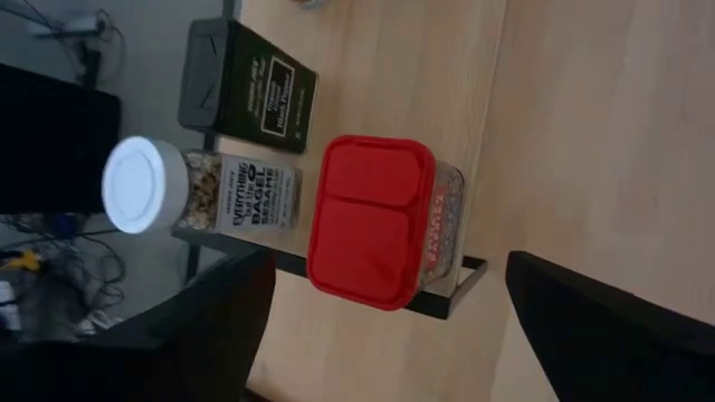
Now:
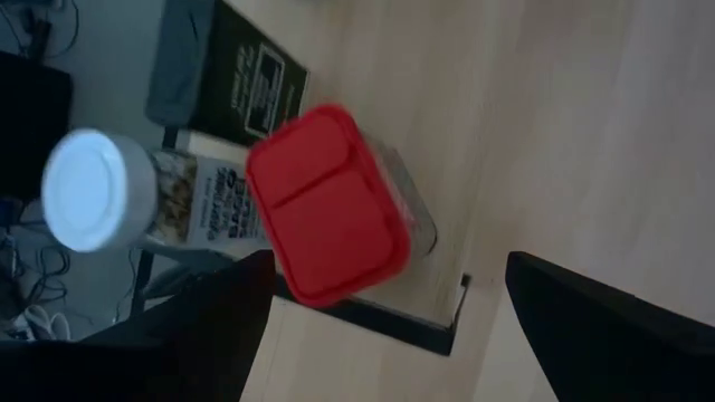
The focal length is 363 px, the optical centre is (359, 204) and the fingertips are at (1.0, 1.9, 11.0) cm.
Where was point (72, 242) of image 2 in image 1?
[124, 226]
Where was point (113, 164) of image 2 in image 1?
[154, 163]
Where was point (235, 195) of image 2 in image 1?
[256, 187]
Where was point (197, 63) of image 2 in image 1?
[217, 75]
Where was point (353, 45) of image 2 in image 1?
[355, 47]
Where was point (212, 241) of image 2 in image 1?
[238, 226]
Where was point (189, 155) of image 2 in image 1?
[215, 154]
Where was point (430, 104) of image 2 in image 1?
[427, 95]
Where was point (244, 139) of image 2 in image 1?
[261, 137]
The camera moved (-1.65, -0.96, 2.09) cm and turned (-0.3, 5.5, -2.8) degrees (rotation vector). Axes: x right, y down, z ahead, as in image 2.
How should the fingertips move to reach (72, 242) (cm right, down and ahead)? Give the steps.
In image 1: (124, 226)
Lens distortion: small
Corrected for the turn = (124, 226) rotated by (0.3, -5.5, 2.8) degrees = (70, 212)
Disparity in y = 212 - 242 = -30 px
Pixels from centre = 212 - 204 = 8 px
Depth = (focal length * move down - pixels from centre * move ahead) / disparity = (363 * (-0.96) - 8 * 2.09) / (-30) = (-348.48 - 16.72) / (-30) = -365.2 / (-30) = 12.2 cm
Right of the camera ≈ -9.8 cm
Down from the camera ≈ 1.3 cm
From the fingertips = (right, down, depth) - fingertips = (-9.8, 1.3, 12.2) - (1.0, 1.9, 11.0) = (-10.8, -0.6, 1.2) cm
Is that point where the fingertips would close? no
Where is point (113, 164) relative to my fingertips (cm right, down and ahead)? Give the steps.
In image 1: (154, 163)
Lens distortion: small
Corrected for the turn = (154, 163) rotated by (0.3, -5.5, 2.8) degrees = (108, 147)
Disparity in y = 147 - 164 = -17 px
Pixels from centre = 147 - 204 = -57 px
Depth = (focal length * move down - pixels from centre * move ahead) / disparity = (363 * (-0.96) - (-57) * 2.09) / (-17) = (-348.48 - (-119.13)) / (-17) = -229.35 / (-17) = 13.5 cm
Right of the camera ≈ -9.3 cm
Down from the camera ≈ -1.5 cm
From the fingertips = (right, down, depth) - fingertips = (-9.3, -1.5, 13.5) - (1.0, 1.9, 11.0) = (-10.3, -3.4, 2.5) cm
Is that point where the fingertips would close? no
